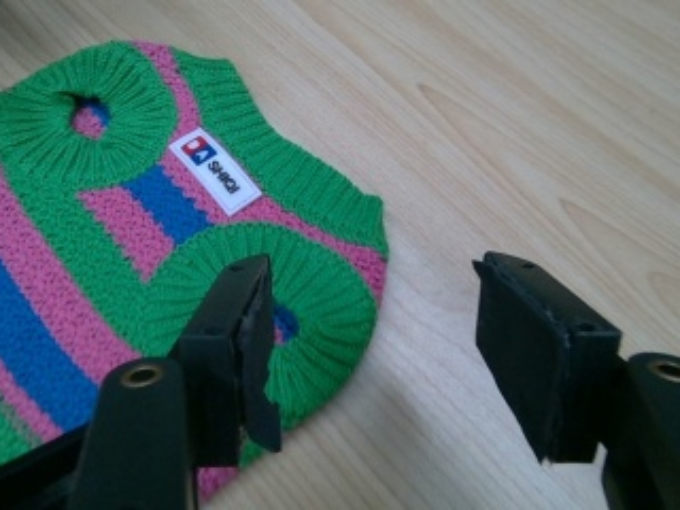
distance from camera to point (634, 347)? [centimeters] Somewhere near 15.0 centimeters.
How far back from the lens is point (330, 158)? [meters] 0.178 meters, roughly.
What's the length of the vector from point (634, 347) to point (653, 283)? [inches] Roughly 1.0 inches.
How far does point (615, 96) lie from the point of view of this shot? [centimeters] Maybe 20.1 centimeters.
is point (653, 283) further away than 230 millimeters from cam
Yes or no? No
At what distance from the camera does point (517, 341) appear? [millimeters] Roughly 83 millimeters from the viewpoint.
